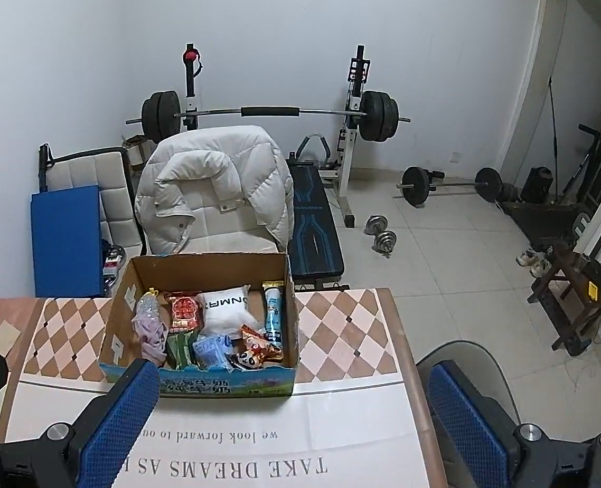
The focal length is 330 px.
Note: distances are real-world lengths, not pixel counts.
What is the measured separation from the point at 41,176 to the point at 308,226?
1.332 metres

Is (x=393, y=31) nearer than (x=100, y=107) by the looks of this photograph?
No

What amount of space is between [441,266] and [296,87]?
144.1 centimetres

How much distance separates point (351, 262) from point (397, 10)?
1.648 m

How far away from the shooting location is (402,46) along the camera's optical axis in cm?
179.4

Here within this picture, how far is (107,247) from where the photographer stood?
3.736 ft

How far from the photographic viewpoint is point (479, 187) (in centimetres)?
251.5

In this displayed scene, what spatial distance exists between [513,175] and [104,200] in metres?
3.089

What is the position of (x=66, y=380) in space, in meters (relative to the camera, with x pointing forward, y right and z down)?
(0.484, -0.468, 0.262)

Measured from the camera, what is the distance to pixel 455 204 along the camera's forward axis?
237.5cm

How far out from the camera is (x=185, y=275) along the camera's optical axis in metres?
0.637

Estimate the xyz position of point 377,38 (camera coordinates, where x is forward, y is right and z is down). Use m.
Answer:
(1.755, 0.493, -1.331)

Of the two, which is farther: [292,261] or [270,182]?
[292,261]

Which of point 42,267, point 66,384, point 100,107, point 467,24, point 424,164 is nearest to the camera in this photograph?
point 66,384

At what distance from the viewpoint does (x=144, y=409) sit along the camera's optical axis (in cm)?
8.9

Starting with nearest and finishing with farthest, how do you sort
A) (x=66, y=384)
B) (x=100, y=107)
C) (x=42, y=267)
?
(x=66, y=384), (x=42, y=267), (x=100, y=107)

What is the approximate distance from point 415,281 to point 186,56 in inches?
69.35

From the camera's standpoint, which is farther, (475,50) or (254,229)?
(475,50)

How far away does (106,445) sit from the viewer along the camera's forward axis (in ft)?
0.211

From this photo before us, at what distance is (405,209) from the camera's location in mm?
2240

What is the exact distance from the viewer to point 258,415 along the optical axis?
0.493 m

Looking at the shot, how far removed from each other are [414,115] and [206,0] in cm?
160.9

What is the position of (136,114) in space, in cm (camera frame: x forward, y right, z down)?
(186.5, -108.6, -88.8)
